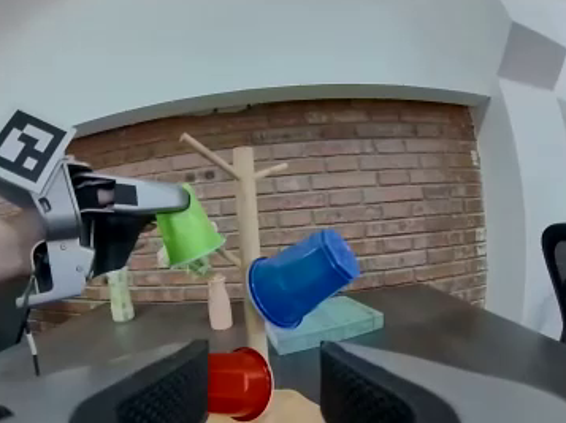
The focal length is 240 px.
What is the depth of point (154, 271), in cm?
82.8
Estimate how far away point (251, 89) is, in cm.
67.2
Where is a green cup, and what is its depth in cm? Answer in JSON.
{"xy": [189, 233], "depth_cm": 23.7}
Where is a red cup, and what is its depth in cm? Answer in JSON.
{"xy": [238, 374], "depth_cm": 18.5}
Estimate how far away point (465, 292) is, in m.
0.754
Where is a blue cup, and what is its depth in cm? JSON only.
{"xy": [292, 282], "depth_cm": 18.2}
